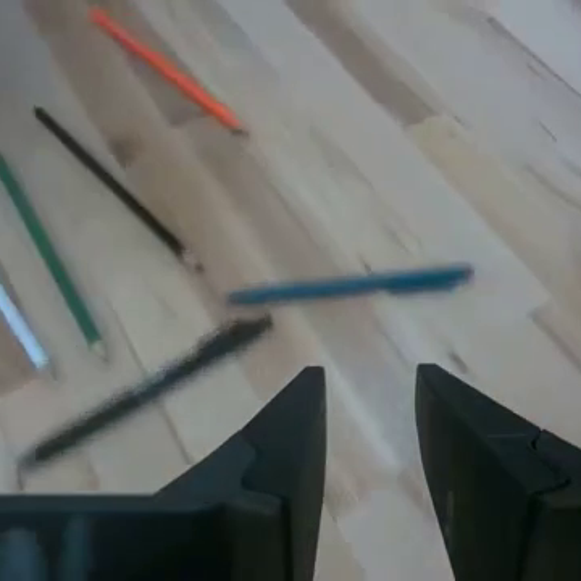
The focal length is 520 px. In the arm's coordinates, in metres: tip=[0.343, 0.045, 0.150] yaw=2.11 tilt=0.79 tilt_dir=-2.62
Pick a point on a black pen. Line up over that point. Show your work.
Black pen: at (239, 333)
Spot straight below the gripper: (335, 468)
Offset right in the image ≈ -0.052 m
Offset up in the image ≈ 0.071 m
Image right, in the arm's axes = (cos(yaw), sin(yaw)) = (cos(2.11), sin(2.11)) = (-0.513, 0.858)
Image up, in the arm's axes = (-sin(yaw), cos(yaw)) = (-0.858, -0.513)
Move = offset right × image right + offset up × image up = -0.052 × (-0.513, 0.858) + 0.071 × (-0.858, -0.513) = (-0.034, -0.081) m
Goal = tip + move = (0.343, 0.045) + (-0.034, -0.081) = (0.309, -0.036) m
Length of the move = √((-0.034)² + (-0.081)²) = 0.088 m
Lined up already (within 0.02 m)? 0.088 ≥ 0.02, so no
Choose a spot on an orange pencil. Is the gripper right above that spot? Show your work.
Orange pencil: at (152, 57)
Spot straight below the gripper: (335, 468)
Offset right in the image ≈ -0.133 m
Offset up in the image ≈ 0.285 m
Image right, in the arm's axes = (cos(yaw), sin(yaw)) = (cos(2.11), sin(2.11)) = (-0.513, 0.858)
Image up, in the arm's axes = (-sin(yaw), cos(yaw)) = (-0.858, -0.513)
Move = offset right × image right + offset up × image up = -0.133 × (-0.513, 0.858) + 0.285 × (-0.858, -0.513) = (-0.176, -0.260) m
Goal = tip + move = (0.343, 0.045) + (-0.176, -0.260) = (0.167, -0.215) m
Length of the move = √((-0.176)² + (-0.260)²) = 0.314 m
Lined up (within 0.02 m)? 0.314 ≥ 0.02, so no
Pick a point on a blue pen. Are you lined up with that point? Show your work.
Blue pen: at (439, 276)
Spot straight below the gripper: (335, 468)
Offset right in the image ≈ 0.062 m
Offset up in the image ≈ 0.107 m
Image right, in the arm's axes = (cos(yaw), sin(yaw)) = (cos(2.11), sin(2.11)) = (-0.513, 0.858)
Image up, in the arm's axes = (-sin(yaw), cos(yaw)) = (-0.858, -0.513)
Move = offset right × image right + offset up × image up = 0.062 × (-0.513, 0.858) + 0.107 × (-0.858, -0.513) = (-0.124, -0.002) m
Goal = tip + move = (0.343, 0.045) + (-0.124, -0.002) = (0.219, 0.043) m
Length of the move = √((-0.124)² + (-0.002)²) = 0.124 m
Lined up (within 0.02 m)? 0.124 ≥ 0.02, so no
